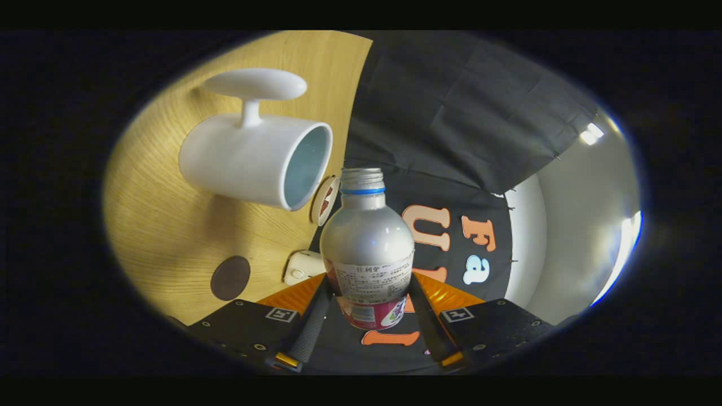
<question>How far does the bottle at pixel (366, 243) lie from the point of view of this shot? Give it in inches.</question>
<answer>Close to 4.0in.</answer>
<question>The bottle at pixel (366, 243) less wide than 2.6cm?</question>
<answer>no</answer>
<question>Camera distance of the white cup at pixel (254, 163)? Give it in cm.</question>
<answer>The white cup at pixel (254, 163) sits about 7.5cm away.</answer>
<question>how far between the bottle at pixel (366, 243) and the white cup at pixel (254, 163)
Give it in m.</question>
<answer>It comes to 0.076m.</answer>
